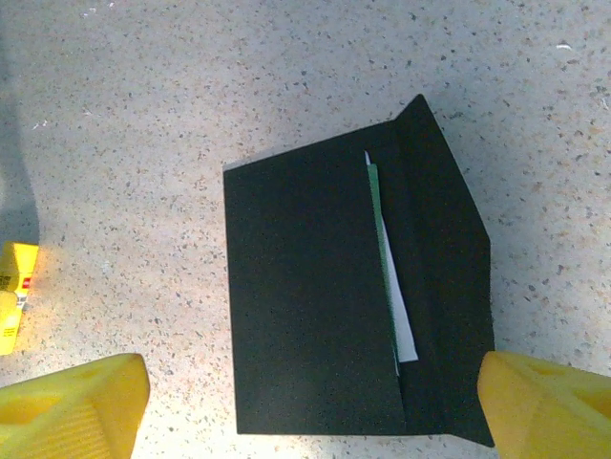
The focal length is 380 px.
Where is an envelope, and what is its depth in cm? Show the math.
Pixel: (305, 306)
Edges: (352, 131), (368, 434)
Span in the image = sqrt((368 - 352)^2 + (434 - 131)^2) = 303 px
Physical span ≈ 17.6 cm
Distance = focal length * physical span / span in the image = 380 * 17.6 / 303 = 22.1 cm
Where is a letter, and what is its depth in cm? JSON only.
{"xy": [401, 329], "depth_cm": 20.4}
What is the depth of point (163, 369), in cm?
26.4
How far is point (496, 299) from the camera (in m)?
0.190
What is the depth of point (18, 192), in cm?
37.2
